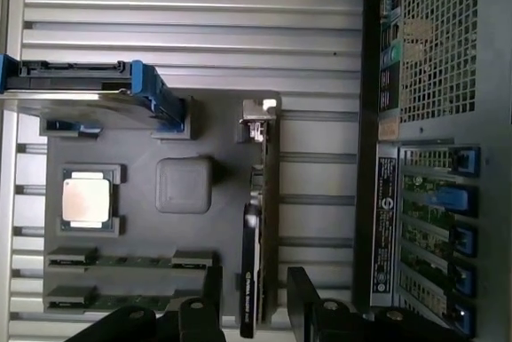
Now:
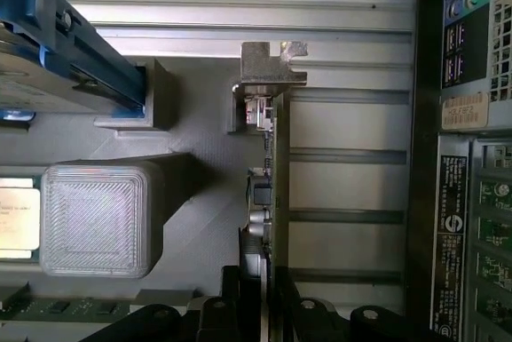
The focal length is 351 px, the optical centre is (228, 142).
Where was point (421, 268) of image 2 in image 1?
[366, 233]
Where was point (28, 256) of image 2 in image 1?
[100, 226]
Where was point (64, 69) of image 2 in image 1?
[157, 111]
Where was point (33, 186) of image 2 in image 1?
[103, 178]
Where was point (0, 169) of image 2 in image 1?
[80, 166]
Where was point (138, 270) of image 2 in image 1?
[202, 205]
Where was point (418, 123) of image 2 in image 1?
[363, 135]
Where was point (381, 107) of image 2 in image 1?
[339, 124]
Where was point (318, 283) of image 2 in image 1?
[297, 246]
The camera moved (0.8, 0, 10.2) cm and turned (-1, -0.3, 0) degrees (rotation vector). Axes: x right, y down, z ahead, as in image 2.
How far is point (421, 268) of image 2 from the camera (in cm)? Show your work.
Match in image 1: (366, 233)
Lens distortion: small
With the camera's turn undone = (366, 233) rotated by (1, 0.3, 0) degrees = (368, 227)
Disparity in x = 368 - 421 = -53 px
Pixels from centre = 368 - 228 = 140 px
Depth = (focal length * move right - pixels from centre * move ahead) / disparity = (351 * 0.8 - 140 * 10.2) / (-53) = (280.8 - 1428) / (-53) = -1147.2 / (-53) = 21.6 cm
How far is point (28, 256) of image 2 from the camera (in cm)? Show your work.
Match in image 1: (100, 226)
Lens distortion: small
With the camera's turn undone = (100, 226) rotated by (1, 0.3, 0) degrees = (103, 219)
Disparity in x = 103 - 28 = 75 px
Pixels from centre = 103 - 228 = -125 px
Depth = (focal length * move right - pixels from centre * move ahead) / disparity = (351 * 0.8 - (-125) * 10.2) / 75 = (280.8 - (-1275)) / 75 = 1555.8 / 75 = 20.7 cm
